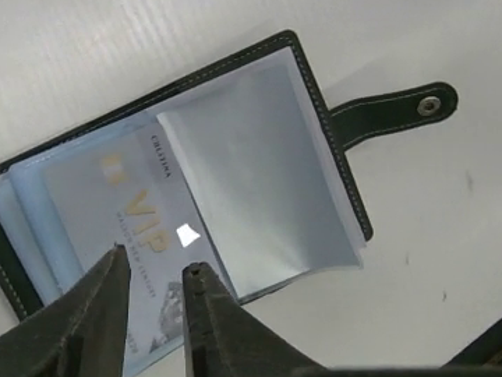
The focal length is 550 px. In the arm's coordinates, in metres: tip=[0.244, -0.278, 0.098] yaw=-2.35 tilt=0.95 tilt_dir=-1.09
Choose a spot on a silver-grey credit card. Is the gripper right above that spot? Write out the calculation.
Silver-grey credit card: pixel (120, 193)
Spot straight below the gripper: (84, 254)
Error right in the picture ≈ 0.014 m
Error up in the picture ≈ 0.025 m
Picture right, in the arm's axes = (cos(yaw), sin(yaw)) = (cos(-2.35), sin(-2.35)) = (-0.703, -0.711)
Picture up, in the arm's axes = (-sin(yaw), cos(yaw)) = (0.711, -0.703)
Move = error right · picture right + error up · picture up = 0.014 · (-0.703, -0.711) + 0.025 · (0.711, -0.703) = (0.008, -0.028) m
New position = tip + move = (0.244, -0.278) + (0.008, -0.028) = (0.252, -0.306) m
Distance to move = √(0.008² + (-0.028)²) = 0.029 m
Lined up (within 0.02 m)? 0.029 ≥ 0.02, so no
